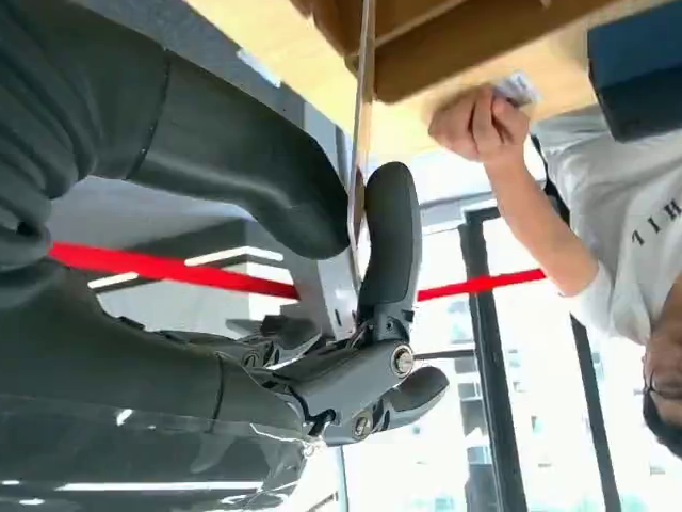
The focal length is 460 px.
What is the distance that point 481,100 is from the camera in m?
0.51

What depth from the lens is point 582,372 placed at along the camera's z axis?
321.1cm

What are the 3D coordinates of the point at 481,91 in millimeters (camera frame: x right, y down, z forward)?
(160, -187, 515)

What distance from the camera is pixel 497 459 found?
10.710 feet

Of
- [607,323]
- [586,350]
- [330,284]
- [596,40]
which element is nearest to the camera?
[596,40]

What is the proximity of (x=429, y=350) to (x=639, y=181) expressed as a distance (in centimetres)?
304.3

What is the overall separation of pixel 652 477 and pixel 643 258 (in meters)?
3.01

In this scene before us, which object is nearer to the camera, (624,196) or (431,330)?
(624,196)

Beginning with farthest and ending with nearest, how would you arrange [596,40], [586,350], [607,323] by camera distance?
1. [586,350]
2. [607,323]
3. [596,40]

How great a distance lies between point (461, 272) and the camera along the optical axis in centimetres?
376.0

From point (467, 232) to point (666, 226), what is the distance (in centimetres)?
289.9

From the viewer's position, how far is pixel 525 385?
338.4 cm

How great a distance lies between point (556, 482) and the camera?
316.9 centimetres

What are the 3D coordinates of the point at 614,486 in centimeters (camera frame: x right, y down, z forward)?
(187.5, 158.5, 301.1)

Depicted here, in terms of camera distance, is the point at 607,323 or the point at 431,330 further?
the point at 431,330

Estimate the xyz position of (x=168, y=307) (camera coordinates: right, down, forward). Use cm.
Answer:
(-127.7, 38.7, 351.4)

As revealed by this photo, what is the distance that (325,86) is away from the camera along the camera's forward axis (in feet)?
1.56

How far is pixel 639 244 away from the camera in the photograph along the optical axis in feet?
2.68

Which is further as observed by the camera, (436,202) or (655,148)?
(436,202)

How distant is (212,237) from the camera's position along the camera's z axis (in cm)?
349.9

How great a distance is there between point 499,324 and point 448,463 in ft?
3.83

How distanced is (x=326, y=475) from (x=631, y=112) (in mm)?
3933

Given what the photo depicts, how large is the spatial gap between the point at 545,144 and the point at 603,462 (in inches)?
118.00
